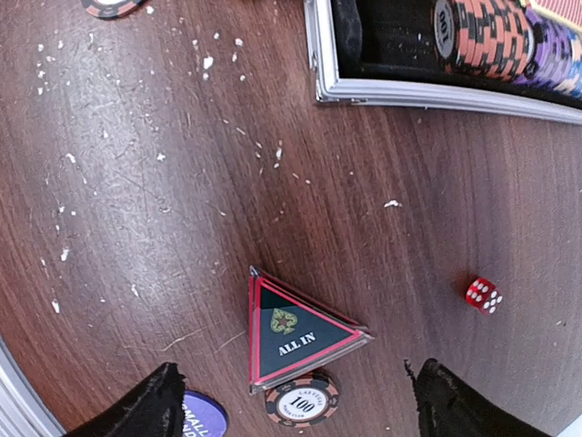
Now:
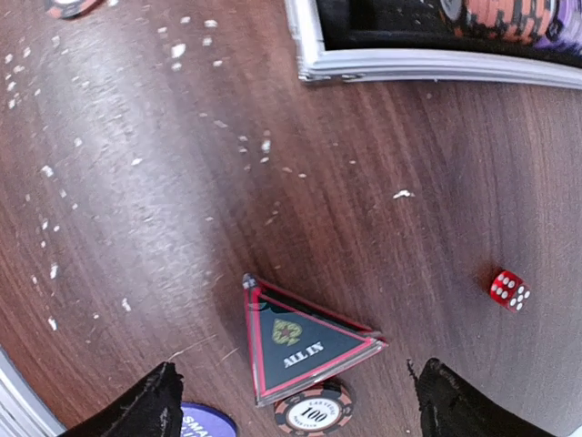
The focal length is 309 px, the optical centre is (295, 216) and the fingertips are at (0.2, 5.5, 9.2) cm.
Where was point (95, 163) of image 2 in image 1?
[120, 155]
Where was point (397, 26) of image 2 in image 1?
[398, 61]
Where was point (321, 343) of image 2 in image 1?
[313, 333]
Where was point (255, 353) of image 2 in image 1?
[253, 341]
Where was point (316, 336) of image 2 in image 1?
[309, 326]
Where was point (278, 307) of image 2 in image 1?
[279, 297]
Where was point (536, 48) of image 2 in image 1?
[514, 84]
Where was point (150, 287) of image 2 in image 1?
[160, 274]
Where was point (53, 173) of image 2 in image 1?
[75, 161]
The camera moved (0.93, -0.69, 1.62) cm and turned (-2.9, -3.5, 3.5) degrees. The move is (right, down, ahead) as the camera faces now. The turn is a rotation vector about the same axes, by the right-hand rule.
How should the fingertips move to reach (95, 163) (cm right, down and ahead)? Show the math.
Match in image 1: (120, 155)
Lens distortion: too large to triangulate
Estimated depth ≈ 10.3 cm
Right of the camera ≈ -7.9 cm
Down from the camera ≈ -2.1 cm
Offset = (right, down, depth) - fingertips = (-7.9, -2.1, 10.3) - (0.2, 5.5, 9.2) = (-8.1, -7.6, 1.1) cm
Between the fingers? no
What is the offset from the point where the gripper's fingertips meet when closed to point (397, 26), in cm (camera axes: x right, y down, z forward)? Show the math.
Match in image 1: (398, 61)
Lens distortion: too large to triangulate
Estimated depth ≈ 9.4 cm
Right of the camera ≈ 3.7 cm
Down from the camera ≈ -6.9 cm
Offset = (right, down, depth) - fingertips = (3.7, -6.9, 9.4) - (0.2, 5.5, 9.2) = (3.5, -12.4, 0.2) cm
Between the fingers? no
